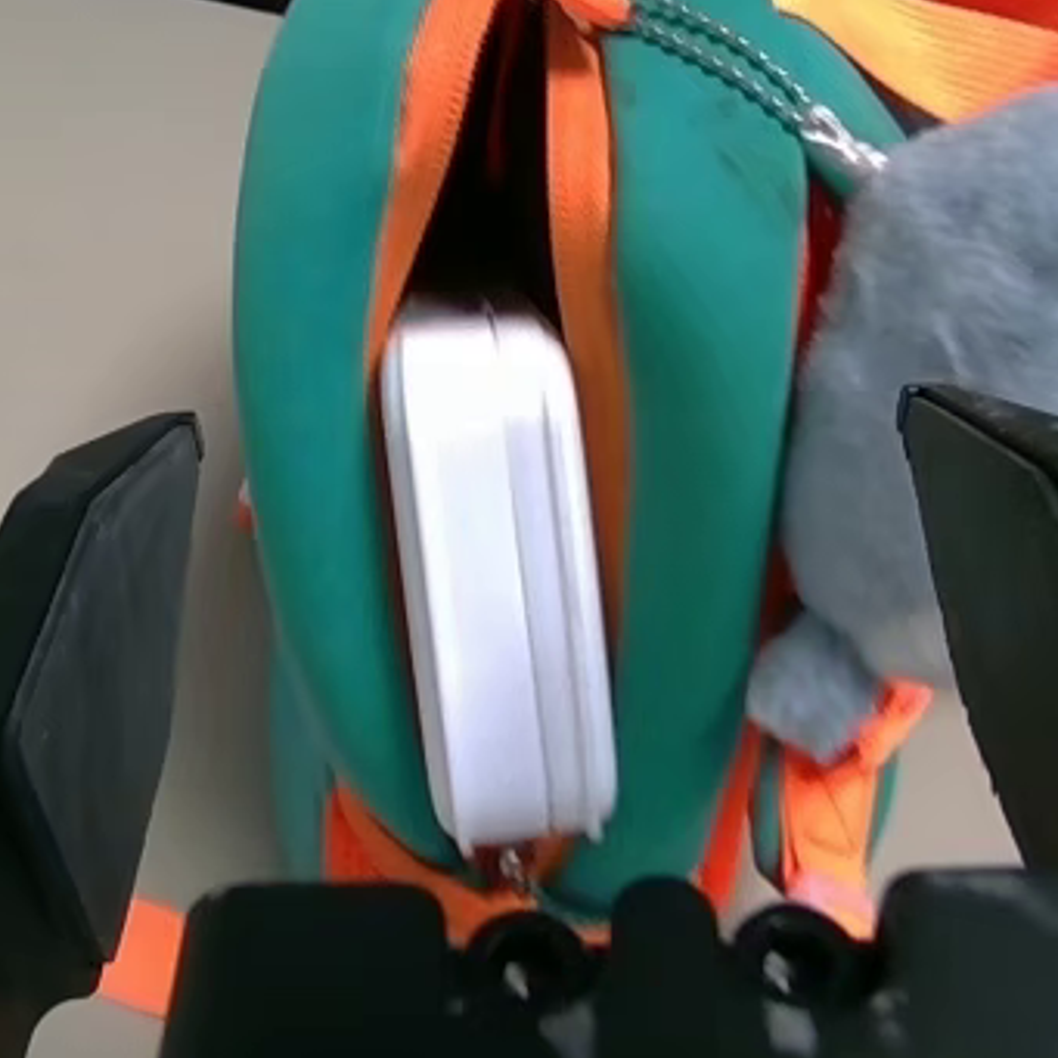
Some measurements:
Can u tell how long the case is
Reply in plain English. About 8.2cm, I think.
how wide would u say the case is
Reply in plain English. Close to 2.9cm.
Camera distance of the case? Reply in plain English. The case sits about 18.0cm away.
